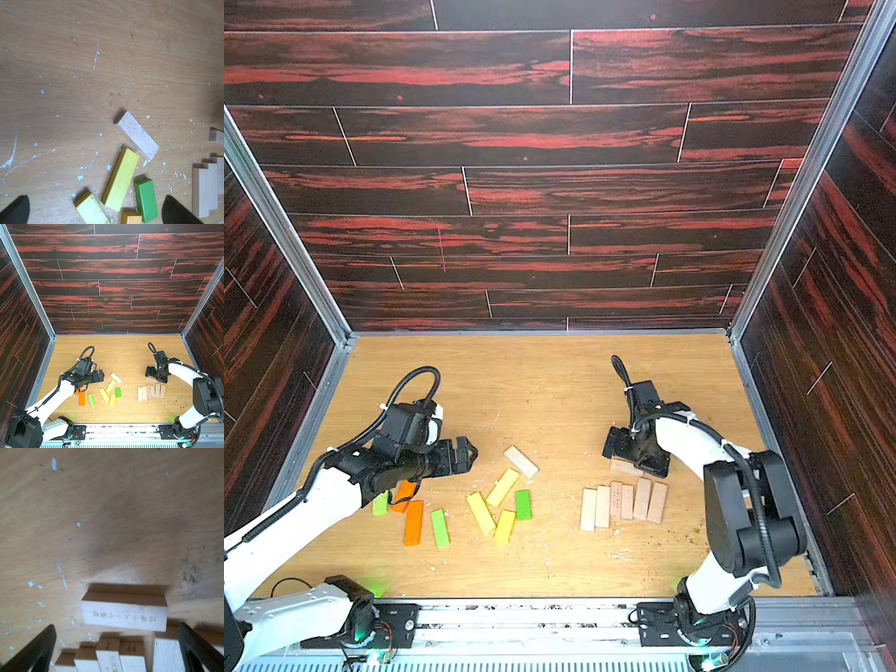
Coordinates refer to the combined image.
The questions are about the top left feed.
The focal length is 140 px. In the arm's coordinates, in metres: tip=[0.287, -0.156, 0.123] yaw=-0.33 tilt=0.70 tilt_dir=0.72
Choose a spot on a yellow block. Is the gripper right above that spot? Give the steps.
Yellow block: at (96, 219)
Going straight down, the gripper lands at: (61, 171)
Gap right in the picture ≈ 0.050 m
Gap up in the picture ≈ -0.065 m
Picture right, in the arm's axes = (cos(yaw), sin(yaw)) = (cos(-0.33), sin(-0.33)) = (0.946, -0.324)
Picture up, in the arm's axes = (-sin(yaw), cos(yaw)) = (0.324, 0.946)
Move = gap right × picture right + gap up × picture up = 0.050 × (0.946, -0.324) + (-0.065) × (0.324, 0.946) = (0.026, -0.078) m
Target = tip + move = (0.287, -0.156) + (0.026, -0.078) = (0.313, -0.234) m
Length of the move = √(0.026² + (-0.078)²) = 0.082 m
Lined up (within 0.02 m)? 0.082 ≥ 0.02, so no
